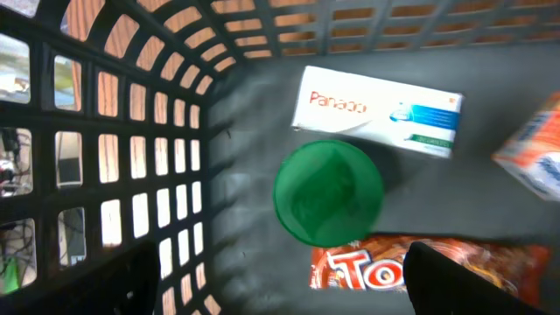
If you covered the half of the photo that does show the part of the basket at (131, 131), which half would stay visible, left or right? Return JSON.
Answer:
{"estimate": "right"}
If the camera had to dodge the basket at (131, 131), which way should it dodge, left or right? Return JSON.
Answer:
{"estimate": "right"}
